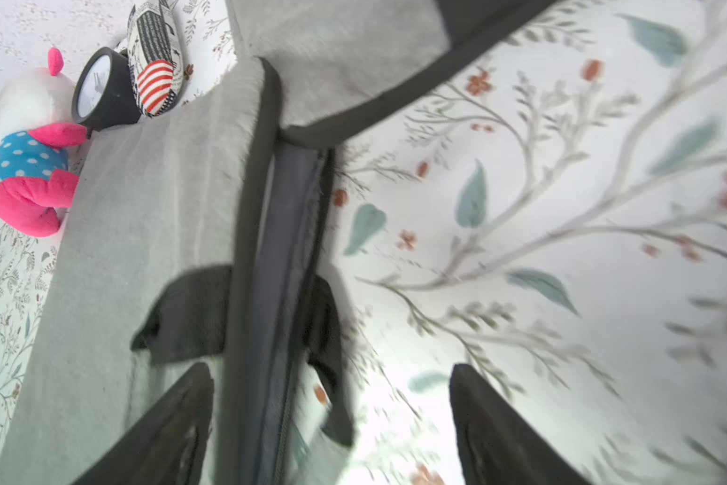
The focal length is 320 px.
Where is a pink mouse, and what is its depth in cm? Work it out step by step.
Location: (30, 183)
Edges: (19, 231), (55, 48)
Size in the image = √((55 − 19)² + (231 − 48)²) = 187 px
Real size ≈ 21.1 cm
Distance = focal length × real size ÷ size in the image = 320 × 21.1 ÷ 187 = 36.1 cm
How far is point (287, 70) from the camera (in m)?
0.195
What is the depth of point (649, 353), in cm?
11.6
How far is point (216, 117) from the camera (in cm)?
19.9
